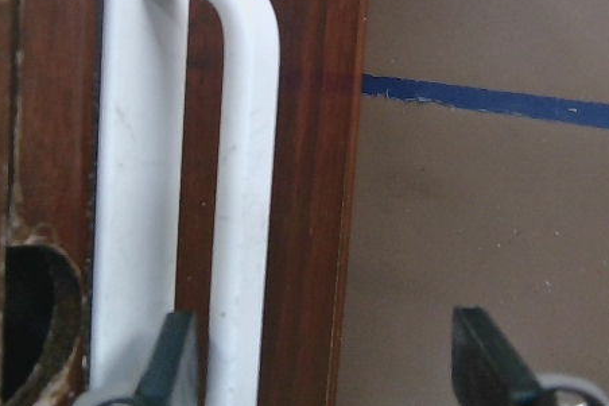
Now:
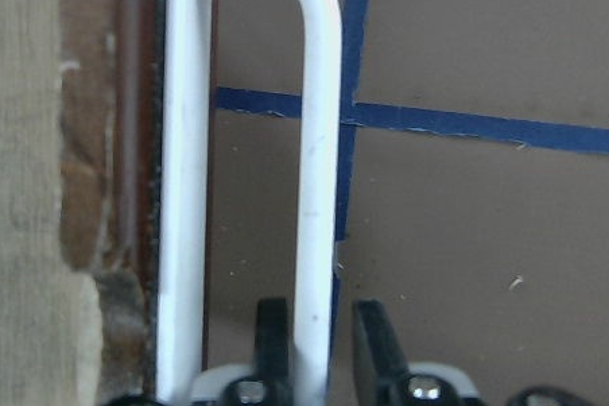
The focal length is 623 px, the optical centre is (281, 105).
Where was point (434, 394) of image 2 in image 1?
on the gripper
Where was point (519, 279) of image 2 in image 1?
out of view
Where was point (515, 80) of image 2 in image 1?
out of view
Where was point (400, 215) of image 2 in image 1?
out of view
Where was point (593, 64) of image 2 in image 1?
out of view
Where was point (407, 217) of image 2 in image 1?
out of view
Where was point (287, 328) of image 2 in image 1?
on the gripper
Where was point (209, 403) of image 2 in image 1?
on the gripper
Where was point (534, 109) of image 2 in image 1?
out of view
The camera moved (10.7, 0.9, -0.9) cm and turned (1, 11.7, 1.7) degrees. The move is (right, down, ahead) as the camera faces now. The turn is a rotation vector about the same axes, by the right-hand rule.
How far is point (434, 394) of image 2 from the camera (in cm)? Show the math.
Same point in image 1: it moves with the camera, so can't triangulate
Depth ≈ 11.1 cm
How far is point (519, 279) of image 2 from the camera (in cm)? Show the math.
Same point in image 1: out of view, so can't triangulate
Depth ≈ 24.3 cm
